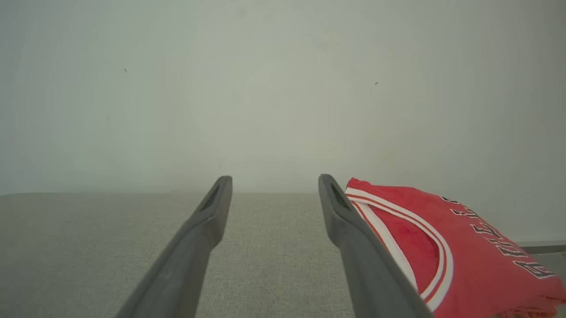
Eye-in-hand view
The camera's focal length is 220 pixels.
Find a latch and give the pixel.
I don't see a latch.

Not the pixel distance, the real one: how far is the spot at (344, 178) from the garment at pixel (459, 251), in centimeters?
About 35.7 centimetres.

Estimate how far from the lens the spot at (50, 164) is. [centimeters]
About 60.2 centimetres.

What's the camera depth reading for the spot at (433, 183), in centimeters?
About 56.8 centimetres.

